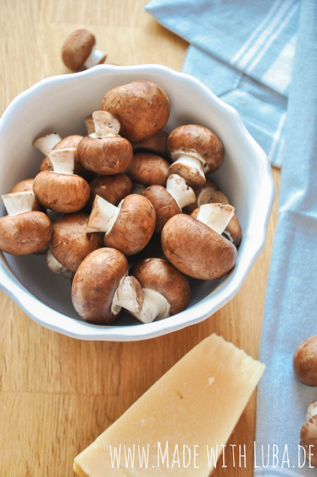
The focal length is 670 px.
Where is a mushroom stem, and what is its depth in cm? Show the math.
Pixel: (127, 296)
Opposite edges: (116, 314), (134, 277)
Size in pixels = sqrt((134 - 116)^2 + (314 - 277)^2) = 41 px
True size: about 2.5 cm
Distance = focal length * true size / size in pixels = 670 * 2.5 / 41 = 40.9 cm
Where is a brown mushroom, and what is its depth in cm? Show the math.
Pixel: (199, 244)
Opposite edges: (164, 225), (234, 264)
Size in pixels = sqrt((234 - 164)^2 + (264 - 225)^2) = 80 px
True size: about 4.9 cm
Distance = focal length * true size / size in pixels = 670 * 4.9 / 80 = 41.0 cm
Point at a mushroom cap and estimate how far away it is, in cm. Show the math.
Pixel: (98, 284)
Opposite edges: (87, 321), (109, 248)
Size in pixels = sqrt((109 - 87)^2 + (321 - 248)^2) = 76 px
True size: about 4.6 cm
Distance = focal length * true size / size in pixels = 670 * 4.6 / 76 = 40.6 cm
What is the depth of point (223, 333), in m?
0.496
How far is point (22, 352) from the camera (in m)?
0.481
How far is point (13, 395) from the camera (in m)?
0.472
